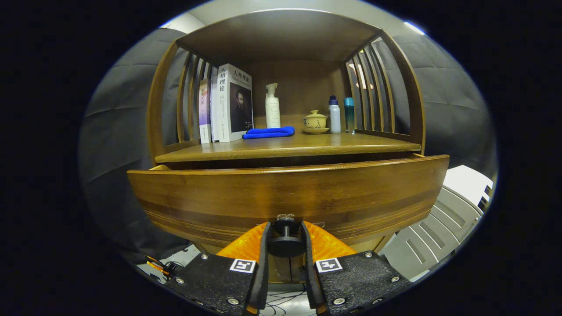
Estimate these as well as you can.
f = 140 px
Tell me if the point at 289,135 is farther away than the point at 243,159. True or false?
True
Compare the saucer at 316,131 with the countertop at 285,147: which one is closer to the camera?
The countertop
Along the viewing direction, how far away is the teal bottle at 349,115?
~430 millimeters
In terms of distance to the camera, which is greater: the white pump bottle at 272,107 or the point at 348,209?
The white pump bottle at 272,107
